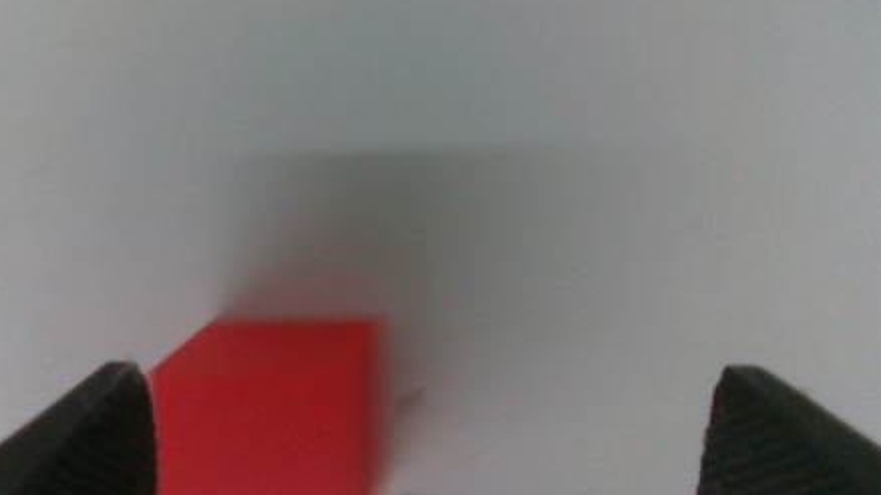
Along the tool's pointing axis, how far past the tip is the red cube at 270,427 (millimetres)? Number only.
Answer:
63
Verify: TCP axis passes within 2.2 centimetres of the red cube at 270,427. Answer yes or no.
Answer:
no
